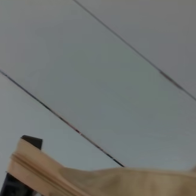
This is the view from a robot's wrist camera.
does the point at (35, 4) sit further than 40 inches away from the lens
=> No.
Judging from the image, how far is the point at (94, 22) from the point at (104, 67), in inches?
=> It comes to 3.9 inches.
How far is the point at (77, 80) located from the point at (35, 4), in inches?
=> Somewhere around 7.0 inches.
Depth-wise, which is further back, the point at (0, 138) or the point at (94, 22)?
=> It would be the point at (0, 138).
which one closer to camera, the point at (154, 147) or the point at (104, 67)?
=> The point at (104, 67) sits closer.
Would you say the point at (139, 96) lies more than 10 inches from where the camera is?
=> Yes.
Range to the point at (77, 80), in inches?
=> 29.4 inches.
